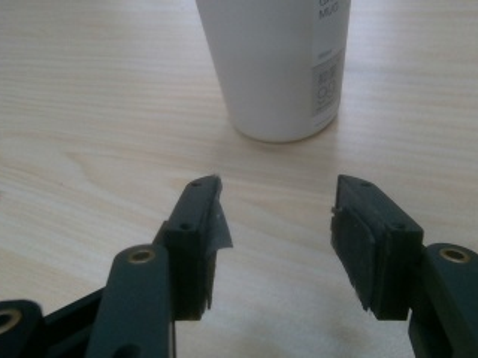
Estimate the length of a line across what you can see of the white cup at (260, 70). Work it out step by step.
Real size ≈ 6.4 cm
Opposite edges: (217, 70), (342, 70)
Size in the image = 342 − 217 = 125 px
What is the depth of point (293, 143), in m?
0.19
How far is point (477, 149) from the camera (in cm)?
16.5
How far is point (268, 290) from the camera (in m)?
0.14
